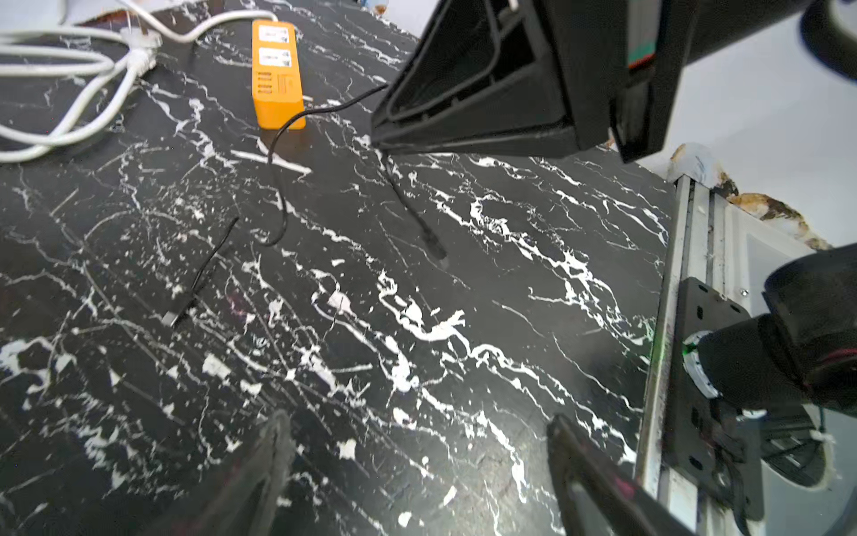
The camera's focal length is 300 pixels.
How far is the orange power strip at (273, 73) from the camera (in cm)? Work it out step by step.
Physical span ~ 4.9 cm
Opposite edges: (252, 76), (299, 70)
Span in pixels = sqrt((299 - 252)**2 + (76 - 70)**2) = 47 px
Distance = focal length * physical span / span in pixels = 300 * 4.9 / 47 = 31.3 cm
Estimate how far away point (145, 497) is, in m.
0.165
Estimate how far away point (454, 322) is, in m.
0.255
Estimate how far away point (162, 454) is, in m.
0.176
